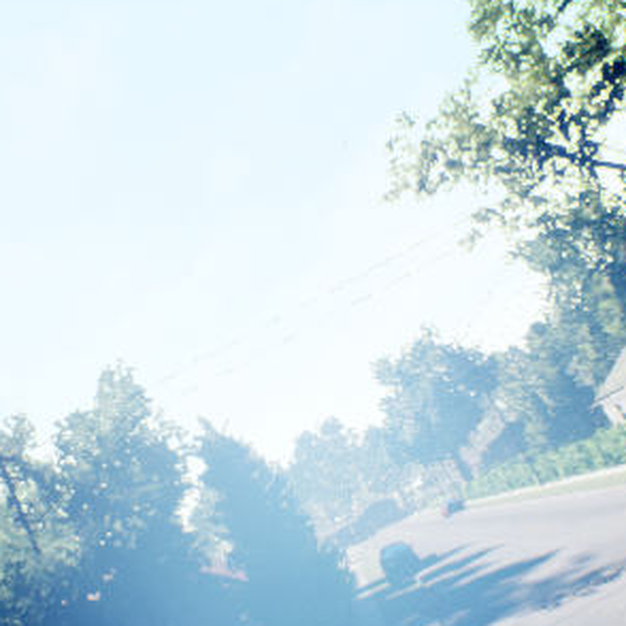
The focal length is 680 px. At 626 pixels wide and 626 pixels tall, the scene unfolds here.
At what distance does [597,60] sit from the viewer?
30292 millimetres

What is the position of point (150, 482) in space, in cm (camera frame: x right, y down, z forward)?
(-726, 764, 2918)

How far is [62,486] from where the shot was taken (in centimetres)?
3417

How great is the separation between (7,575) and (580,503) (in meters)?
24.6

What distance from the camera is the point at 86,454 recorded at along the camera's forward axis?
2794 centimetres

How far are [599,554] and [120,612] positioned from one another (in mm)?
18222

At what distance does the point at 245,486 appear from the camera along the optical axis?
28471mm

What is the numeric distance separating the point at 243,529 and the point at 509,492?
34.2 m

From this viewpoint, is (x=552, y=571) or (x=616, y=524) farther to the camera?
(x=616, y=524)

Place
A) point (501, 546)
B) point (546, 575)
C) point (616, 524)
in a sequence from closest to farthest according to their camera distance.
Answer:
point (546, 575) < point (616, 524) < point (501, 546)

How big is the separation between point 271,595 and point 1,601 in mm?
10756

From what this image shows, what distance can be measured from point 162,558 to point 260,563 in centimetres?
411

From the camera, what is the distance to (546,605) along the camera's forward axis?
15278 millimetres

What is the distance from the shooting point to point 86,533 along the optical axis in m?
25.1

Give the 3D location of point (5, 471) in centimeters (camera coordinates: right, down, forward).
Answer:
(-1114, 582, 2358)

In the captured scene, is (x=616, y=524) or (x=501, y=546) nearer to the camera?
(x=616, y=524)

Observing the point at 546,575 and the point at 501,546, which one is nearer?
the point at 546,575

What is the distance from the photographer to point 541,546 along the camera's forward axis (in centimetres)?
2343

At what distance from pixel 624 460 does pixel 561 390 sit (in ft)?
157

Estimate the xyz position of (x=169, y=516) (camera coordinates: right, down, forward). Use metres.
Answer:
(-7.40, 10.54, 33.50)

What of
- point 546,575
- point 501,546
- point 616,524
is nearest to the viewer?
point 546,575

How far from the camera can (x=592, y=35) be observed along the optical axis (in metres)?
28.5

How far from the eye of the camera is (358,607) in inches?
1245
